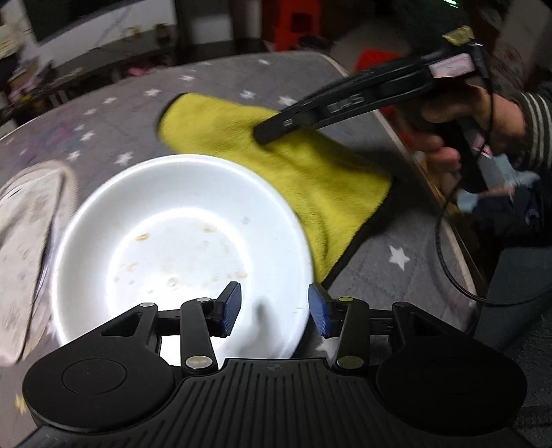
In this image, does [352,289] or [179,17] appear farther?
[179,17]

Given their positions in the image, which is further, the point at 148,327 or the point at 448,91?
the point at 448,91

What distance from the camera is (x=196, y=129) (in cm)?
23.0

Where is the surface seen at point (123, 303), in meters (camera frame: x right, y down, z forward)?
(-0.137, 0.070, 0.197)

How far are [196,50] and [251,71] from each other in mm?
1700

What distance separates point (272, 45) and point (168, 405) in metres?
2.215

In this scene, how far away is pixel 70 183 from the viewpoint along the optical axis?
26.6 centimetres

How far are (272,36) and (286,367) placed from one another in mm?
2188

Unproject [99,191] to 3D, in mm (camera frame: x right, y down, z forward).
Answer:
(-171, -34, 209)

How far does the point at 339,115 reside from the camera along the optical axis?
0.147 m

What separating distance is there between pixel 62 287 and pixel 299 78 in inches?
17.34

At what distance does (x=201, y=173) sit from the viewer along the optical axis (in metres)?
0.235

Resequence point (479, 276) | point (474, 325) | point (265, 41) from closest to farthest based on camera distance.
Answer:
point (474, 325)
point (479, 276)
point (265, 41)

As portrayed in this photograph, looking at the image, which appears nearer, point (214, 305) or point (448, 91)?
point (214, 305)

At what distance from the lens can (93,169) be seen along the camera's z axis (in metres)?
0.277

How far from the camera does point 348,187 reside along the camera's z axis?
224 mm

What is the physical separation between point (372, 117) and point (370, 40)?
212.2 cm

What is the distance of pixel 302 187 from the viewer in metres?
0.231

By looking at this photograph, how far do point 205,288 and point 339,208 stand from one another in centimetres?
13.6

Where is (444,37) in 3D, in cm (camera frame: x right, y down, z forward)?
(10.9, -12.2, 10.4)

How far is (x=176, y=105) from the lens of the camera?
0.231m

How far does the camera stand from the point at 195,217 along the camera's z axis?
0.793 ft

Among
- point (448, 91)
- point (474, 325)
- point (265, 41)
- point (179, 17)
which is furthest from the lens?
point (265, 41)
